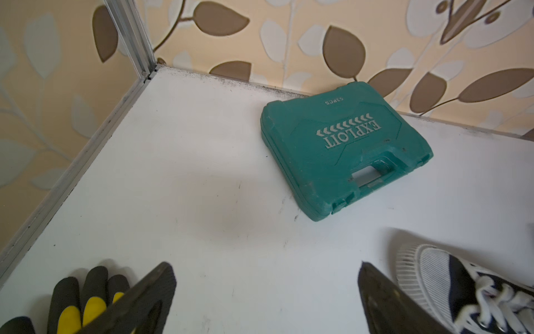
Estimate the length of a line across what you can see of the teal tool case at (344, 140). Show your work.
True size ≈ 17.8 cm
Edges: (319, 94), (372, 192)
Apparent size = sqrt((372 - 319)^2 + (192 - 94)^2) = 111 px
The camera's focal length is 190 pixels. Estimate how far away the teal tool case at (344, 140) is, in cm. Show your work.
Distance = focal length * true size / apparent size = 190 * 17.8 / 111 = 30.5 cm
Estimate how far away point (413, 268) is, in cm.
22.2
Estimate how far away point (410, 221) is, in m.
0.291
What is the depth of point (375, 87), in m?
0.418
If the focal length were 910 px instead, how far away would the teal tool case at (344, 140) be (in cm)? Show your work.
Distance = focal length * true size / apparent size = 910 * 17.8 / 111 = 145.9 cm
